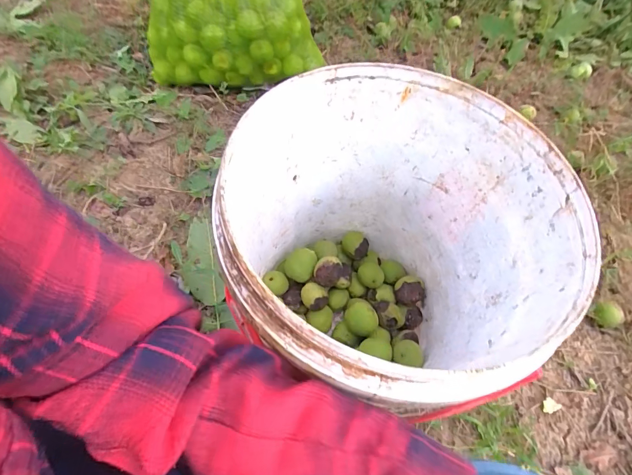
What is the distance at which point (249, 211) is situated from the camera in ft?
1.30

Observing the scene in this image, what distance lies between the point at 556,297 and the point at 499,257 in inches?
4.56

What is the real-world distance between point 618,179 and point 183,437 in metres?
0.96

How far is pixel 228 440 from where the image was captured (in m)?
0.21

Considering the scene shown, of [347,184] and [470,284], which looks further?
[347,184]

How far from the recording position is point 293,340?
232 mm

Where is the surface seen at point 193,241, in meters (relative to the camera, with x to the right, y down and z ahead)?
(-0.231, 0.008, 0.668)

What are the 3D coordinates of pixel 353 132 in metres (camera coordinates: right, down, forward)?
(0.045, -0.127, 0.431)

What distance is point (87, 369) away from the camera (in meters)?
0.17

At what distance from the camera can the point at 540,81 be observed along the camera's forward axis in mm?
1005

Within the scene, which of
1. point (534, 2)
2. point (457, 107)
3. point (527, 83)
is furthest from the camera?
point (534, 2)

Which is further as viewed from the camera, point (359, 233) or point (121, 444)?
point (359, 233)

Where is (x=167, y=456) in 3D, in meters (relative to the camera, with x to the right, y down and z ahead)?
(-0.083, 0.123, 0.200)

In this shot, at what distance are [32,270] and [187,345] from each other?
89mm

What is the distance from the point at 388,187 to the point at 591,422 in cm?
47.1

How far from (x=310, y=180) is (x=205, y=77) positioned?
1.774ft

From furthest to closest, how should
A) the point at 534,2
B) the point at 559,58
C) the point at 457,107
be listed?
the point at 534,2
the point at 559,58
the point at 457,107

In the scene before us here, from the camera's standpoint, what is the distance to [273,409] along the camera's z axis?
0.22 metres

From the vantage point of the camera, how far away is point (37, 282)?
0.486 feet

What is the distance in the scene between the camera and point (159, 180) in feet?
2.51

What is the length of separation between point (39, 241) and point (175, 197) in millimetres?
626

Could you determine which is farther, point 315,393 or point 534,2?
point 534,2

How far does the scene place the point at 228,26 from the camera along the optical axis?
772 mm
